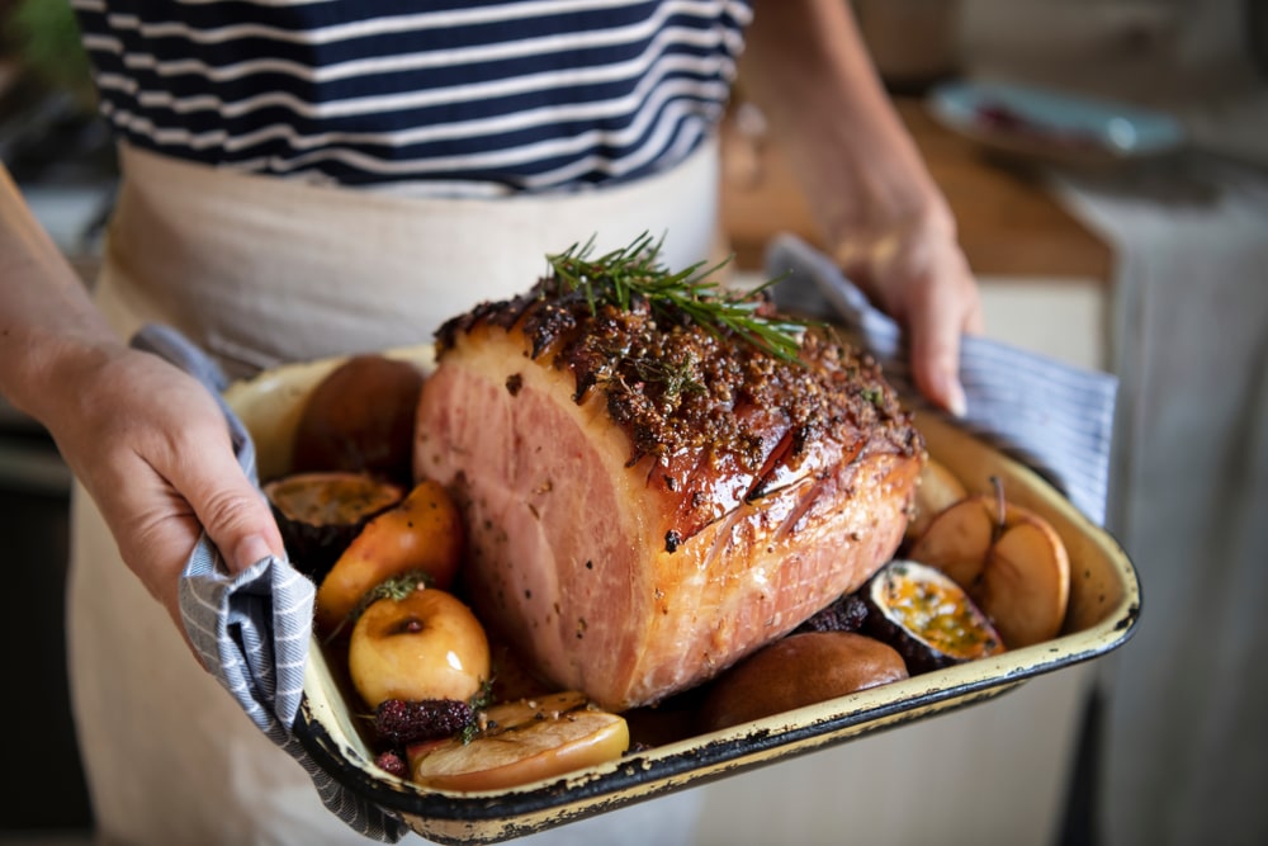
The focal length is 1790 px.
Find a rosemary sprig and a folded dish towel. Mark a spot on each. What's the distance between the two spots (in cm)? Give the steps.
Rosemary sprig: pixel (673, 293), depth ≈ 66.9 cm
Folded dish towel: pixel (989, 377), depth ≈ 77.3 cm
Offset across the image ≈ 14.2 cm
Depth offset = 77.3 − 66.9 = 10.4 cm
Straight-line distance = √(offset across the image² + depth offset²) = √(14.2² + 10.4²) = 17.6 cm
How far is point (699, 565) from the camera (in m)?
0.61
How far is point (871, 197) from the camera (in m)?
0.89
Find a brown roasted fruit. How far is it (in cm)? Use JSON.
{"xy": [798, 675], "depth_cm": 62.0}
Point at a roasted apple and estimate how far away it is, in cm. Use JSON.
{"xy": [524, 745], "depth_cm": 57.3}
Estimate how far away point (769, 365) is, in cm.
64.7
